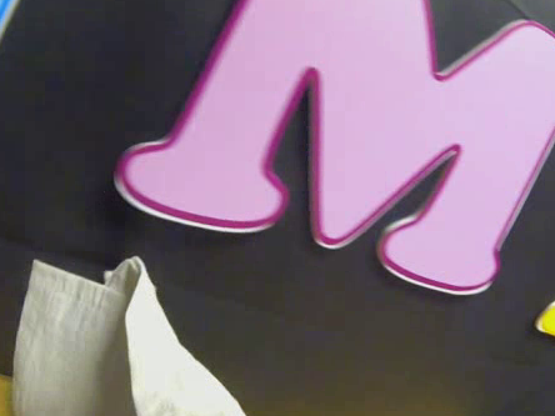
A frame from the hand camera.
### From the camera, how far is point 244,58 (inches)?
9.2in.

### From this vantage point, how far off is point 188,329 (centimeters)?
32.4cm.

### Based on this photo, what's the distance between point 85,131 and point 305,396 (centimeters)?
37.5cm.

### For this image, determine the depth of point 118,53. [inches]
8.6in.

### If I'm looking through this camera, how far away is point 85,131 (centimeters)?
23.3cm.

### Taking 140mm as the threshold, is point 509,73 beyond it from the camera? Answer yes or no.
Yes.

